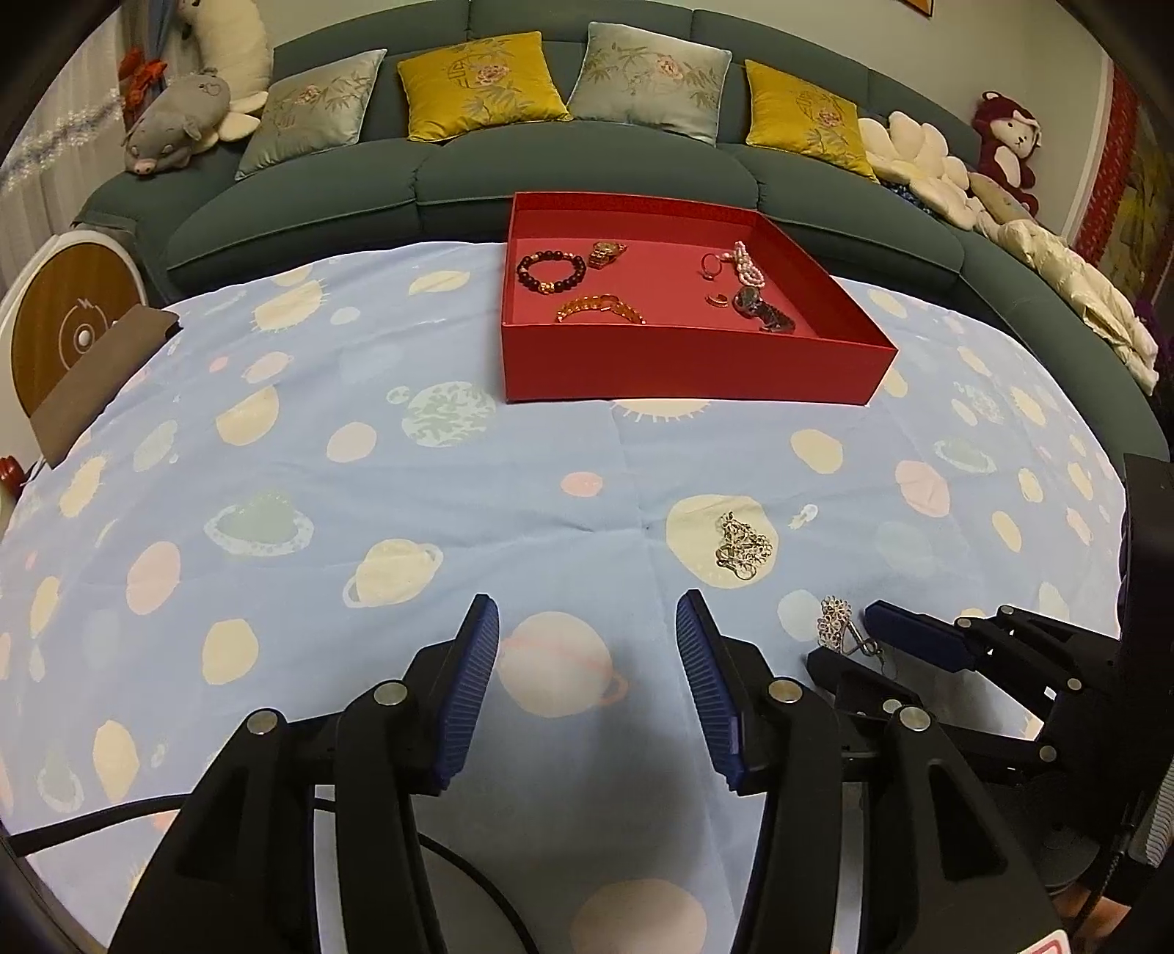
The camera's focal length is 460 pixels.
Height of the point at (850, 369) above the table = 3.0 centimeters
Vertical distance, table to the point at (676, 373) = 1.9 centimeters
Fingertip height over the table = 4.2 centimeters
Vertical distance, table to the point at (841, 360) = 3.6 centimeters
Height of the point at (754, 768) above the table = 9.1 centimeters
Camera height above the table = 16.7 centimeters
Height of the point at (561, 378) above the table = 1.6 centimeters
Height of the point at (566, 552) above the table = 0.0 centimeters
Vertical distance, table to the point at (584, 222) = 1.9 centimeters
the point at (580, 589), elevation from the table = 0.0 centimeters
